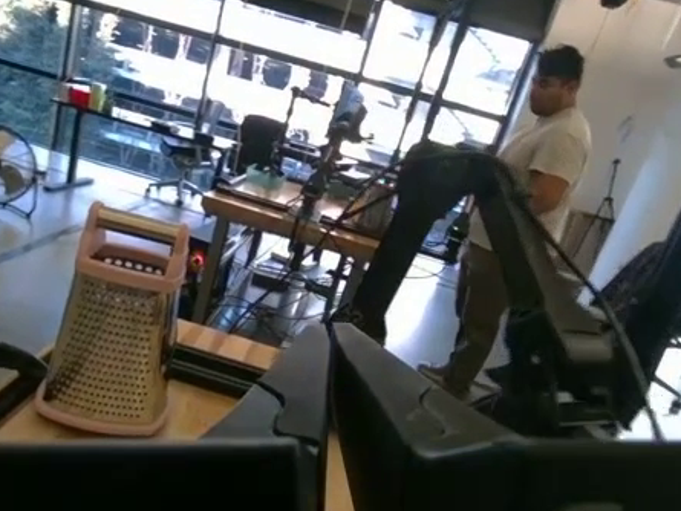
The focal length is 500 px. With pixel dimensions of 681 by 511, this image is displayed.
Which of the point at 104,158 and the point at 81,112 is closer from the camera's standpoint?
the point at 81,112

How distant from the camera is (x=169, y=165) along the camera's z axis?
13.634ft

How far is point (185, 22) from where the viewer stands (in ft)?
13.223

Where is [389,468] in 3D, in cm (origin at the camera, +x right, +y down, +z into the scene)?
(0.6, 2.8, 6.6)

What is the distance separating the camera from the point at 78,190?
4094 mm

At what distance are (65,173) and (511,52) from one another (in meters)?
3.854

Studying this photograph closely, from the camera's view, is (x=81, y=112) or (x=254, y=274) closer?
(x=254, y=274)

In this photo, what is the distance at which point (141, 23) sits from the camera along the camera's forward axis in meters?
3.999

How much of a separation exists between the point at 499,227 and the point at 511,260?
1.49 inches

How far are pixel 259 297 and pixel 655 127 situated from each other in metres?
3.477

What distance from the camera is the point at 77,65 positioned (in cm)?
404.7

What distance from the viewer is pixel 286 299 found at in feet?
9.582

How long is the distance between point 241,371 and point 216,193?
4.361 ft

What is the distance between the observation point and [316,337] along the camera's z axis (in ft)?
0.309

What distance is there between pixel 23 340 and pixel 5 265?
0.832 m

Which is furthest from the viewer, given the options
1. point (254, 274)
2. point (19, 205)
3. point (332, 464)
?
point (19, 205)

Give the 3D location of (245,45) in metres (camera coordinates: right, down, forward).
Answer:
(-0.799, -1.763, 4.094)

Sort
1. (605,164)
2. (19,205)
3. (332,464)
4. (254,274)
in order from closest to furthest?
(332,464) → (254,274) → (19,205) → (605,164)

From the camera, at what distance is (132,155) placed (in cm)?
410.5

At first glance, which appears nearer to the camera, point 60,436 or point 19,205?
point 60,436

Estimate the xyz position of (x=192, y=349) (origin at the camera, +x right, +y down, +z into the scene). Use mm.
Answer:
(-234, 148, 758)

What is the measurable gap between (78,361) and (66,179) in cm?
401.5

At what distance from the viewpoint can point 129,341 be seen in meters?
0.540
